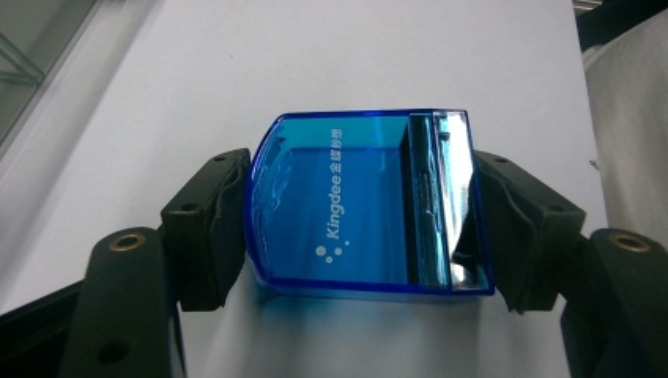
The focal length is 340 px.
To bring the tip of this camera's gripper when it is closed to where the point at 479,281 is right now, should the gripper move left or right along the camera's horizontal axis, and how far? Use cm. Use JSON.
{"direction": "right", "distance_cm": 2.6}

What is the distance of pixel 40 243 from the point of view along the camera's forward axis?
0.328ft

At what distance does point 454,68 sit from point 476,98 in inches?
0.60

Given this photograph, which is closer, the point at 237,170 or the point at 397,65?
the point at 237,170

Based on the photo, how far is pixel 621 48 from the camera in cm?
13.9

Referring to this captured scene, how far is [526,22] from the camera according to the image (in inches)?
5.46

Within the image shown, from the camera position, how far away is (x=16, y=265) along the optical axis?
97 mm

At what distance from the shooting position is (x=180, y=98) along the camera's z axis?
12.2cm

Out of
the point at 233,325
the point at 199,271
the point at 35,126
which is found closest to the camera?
the point at 199,271

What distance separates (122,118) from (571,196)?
0.151m

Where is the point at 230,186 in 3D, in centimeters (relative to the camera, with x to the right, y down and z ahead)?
(-2.3, -0.1, 7.6)

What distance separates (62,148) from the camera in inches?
4.45

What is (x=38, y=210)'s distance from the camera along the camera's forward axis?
0.104m

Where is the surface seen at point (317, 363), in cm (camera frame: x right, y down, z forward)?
(-0.4, 4.5, 8.8)

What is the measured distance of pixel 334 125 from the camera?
0.094m

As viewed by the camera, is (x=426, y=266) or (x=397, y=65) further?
(x=397, y=65)

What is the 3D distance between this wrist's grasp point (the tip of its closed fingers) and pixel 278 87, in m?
0.044

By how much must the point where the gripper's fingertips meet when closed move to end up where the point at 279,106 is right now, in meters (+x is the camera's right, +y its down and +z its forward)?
(-0.024, -0.025, 0.013)

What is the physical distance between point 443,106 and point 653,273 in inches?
3.23

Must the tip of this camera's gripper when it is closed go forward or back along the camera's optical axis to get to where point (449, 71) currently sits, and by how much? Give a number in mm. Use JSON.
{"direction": "forward", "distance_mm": 20}

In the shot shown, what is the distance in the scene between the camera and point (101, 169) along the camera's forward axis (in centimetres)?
11.0

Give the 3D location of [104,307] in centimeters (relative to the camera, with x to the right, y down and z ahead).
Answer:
(-3.2, 1.7, 4.8)

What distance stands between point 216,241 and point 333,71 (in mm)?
84

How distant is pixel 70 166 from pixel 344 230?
94 millimetres

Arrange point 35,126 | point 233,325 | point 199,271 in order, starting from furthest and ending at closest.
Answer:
1. point 35,126
2. point 233,325
3. point 199,271

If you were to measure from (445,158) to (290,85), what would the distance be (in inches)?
2.58
